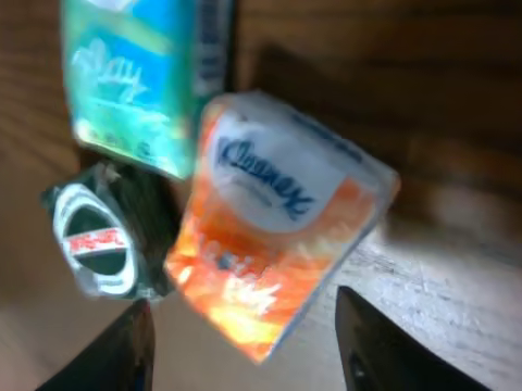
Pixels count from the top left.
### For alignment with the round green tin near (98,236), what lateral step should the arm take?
To line the gripper up with the round green tin near (98,236), it needs to move 62 millimeters left.

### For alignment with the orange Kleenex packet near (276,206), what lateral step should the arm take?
To line the gripper up with the orange Kleenex packet near (276,206), it needs to move 11 millimeters right.

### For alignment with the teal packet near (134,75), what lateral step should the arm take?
To line the gripper up with the teal packet near (134,75), it needs to move 29 millimeters left.

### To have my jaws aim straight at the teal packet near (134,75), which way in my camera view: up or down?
In the wrist camera image, pointing straight at the teal packet near (134,75) requires the gripper to move up.

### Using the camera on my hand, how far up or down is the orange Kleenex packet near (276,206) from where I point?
On the wrist cam picture, the orange Kleenex packet near (276,206) is away from where the fingers aim, vertically, by 29 millimeters up.

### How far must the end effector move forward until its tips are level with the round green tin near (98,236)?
For the fingertips to be even with the round green tin near (98,236), the arm must advance 65 millimeters.

